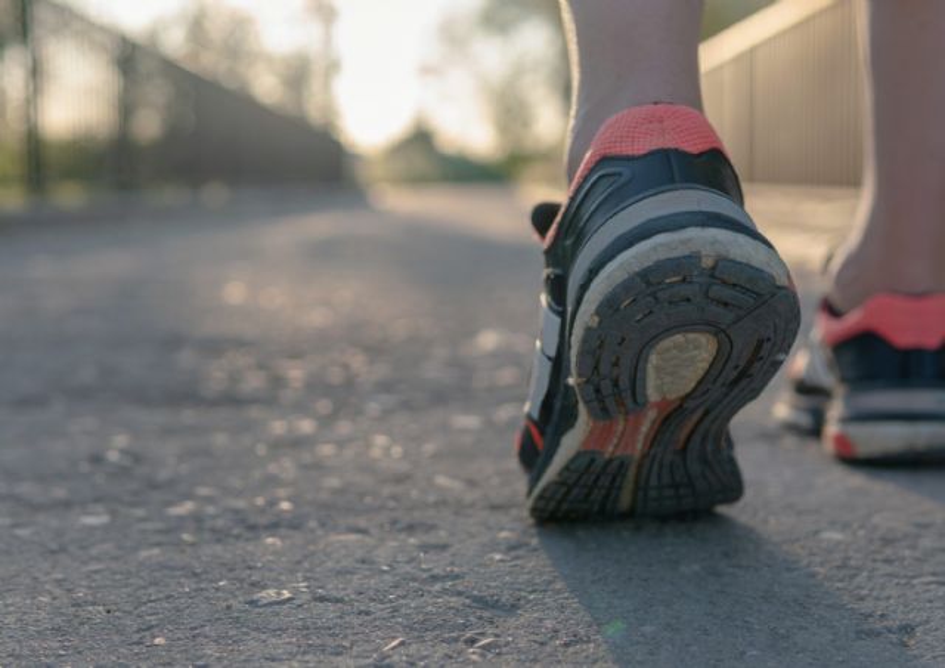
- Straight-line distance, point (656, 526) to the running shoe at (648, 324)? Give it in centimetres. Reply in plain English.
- I'd say 15.1 centimeters.
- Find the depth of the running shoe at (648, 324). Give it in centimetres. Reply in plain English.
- The running shoe at (648, 324) sits about 70.4 centimeters away.
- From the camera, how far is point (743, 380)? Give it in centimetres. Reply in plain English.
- Depth: 73.6 centimeters.
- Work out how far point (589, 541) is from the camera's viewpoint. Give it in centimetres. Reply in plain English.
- Roughly 79.6 centimeters from the viewpoint.
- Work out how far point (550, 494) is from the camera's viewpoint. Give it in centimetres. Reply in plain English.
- 79.6 centimeters.
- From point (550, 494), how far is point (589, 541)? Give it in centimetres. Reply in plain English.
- Looks like 2.9 centimeters.
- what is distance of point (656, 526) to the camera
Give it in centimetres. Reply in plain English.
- That's 82.0 centimeters.
